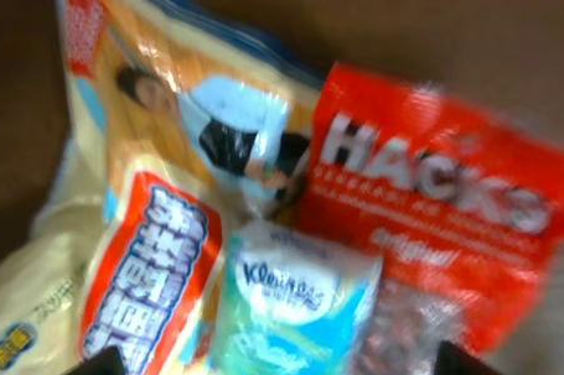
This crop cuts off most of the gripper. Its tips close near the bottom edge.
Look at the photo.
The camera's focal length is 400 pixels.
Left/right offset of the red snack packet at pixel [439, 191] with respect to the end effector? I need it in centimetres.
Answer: Right: 6.0 centimetres.
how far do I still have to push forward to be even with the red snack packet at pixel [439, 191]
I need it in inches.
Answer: 2.8 inches.
